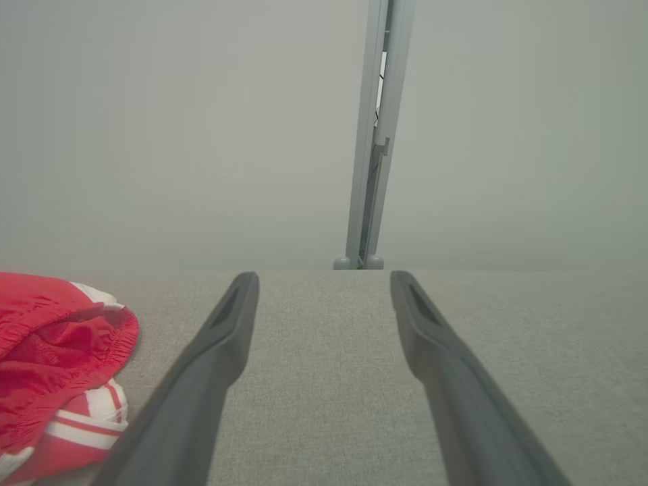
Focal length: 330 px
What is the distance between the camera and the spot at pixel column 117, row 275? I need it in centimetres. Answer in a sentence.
The depth of the spot at pixel column 117, row 275 is 43.2 centimeters.

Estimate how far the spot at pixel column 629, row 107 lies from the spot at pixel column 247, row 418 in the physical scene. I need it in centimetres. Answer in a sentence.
The 3D distance between the spot at pixel column 247, row 418 and the spot at pixel column 629, row 107 comes to 87.2 centimeters.

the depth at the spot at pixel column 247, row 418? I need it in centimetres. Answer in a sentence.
In this image, the depth of the spot at pixel column 247, row 418 is roughly 23.6 centimeters.

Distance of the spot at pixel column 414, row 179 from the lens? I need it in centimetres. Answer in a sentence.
From the lens, the spot at pixel column 414, row 179 is about 69.1 centimeters away.

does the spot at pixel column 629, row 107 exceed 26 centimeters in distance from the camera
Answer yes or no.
Yes.

